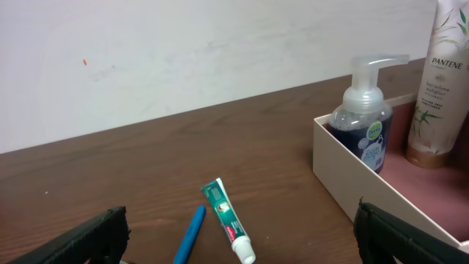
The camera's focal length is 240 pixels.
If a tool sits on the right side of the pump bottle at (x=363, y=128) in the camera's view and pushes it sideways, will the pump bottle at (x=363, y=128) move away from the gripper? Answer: no
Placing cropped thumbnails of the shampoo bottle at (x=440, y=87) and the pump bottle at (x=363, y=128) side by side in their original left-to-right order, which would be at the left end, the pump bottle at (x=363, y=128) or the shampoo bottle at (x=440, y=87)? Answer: the pump bottle
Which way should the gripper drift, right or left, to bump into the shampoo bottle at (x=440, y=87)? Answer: right
